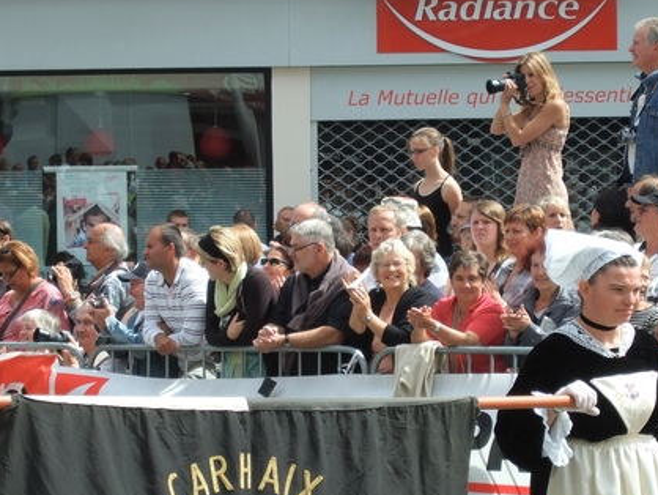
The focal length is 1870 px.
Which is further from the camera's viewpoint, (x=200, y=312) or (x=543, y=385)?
(x=200, y=312)

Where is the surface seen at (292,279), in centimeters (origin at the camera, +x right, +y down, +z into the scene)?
(-22, 19, 1123)

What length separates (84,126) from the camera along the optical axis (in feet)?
61.1

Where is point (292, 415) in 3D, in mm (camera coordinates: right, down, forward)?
(-113, 514, 5742)

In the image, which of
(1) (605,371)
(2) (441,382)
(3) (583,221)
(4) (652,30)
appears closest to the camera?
(1) (605,371)

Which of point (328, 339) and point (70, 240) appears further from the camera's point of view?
point (70, 240)

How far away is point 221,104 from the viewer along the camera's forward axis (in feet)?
60.7

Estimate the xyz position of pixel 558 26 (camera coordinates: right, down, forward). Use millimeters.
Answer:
(2190, -2117, 18045)

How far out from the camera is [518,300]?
10.7 meters

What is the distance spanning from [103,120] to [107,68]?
0.54 metres

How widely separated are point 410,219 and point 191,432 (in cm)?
624

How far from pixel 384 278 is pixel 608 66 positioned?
25.8 feet

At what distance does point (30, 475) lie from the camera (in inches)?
215

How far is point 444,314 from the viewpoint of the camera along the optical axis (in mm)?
10693

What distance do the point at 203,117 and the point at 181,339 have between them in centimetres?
717

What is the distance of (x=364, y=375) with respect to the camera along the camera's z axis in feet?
34.7

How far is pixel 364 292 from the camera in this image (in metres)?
10.8

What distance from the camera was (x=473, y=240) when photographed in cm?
1162

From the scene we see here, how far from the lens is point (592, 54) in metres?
18.0

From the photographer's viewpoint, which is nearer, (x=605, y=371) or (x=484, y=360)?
(x=605, y=371)

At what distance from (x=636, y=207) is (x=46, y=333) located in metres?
3.92

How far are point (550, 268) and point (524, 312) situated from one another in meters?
3.96

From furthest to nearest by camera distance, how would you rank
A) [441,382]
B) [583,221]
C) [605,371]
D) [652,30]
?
1. [583,221]
2. [652,30]
3. [441,382]
4. [605,371]
